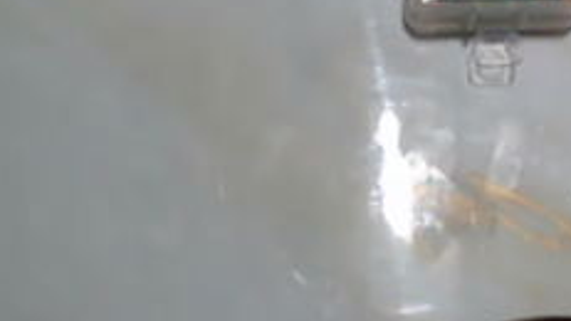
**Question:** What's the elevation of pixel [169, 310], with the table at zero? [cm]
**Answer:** around 0.0cm

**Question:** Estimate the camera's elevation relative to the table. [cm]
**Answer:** around 32.4cm

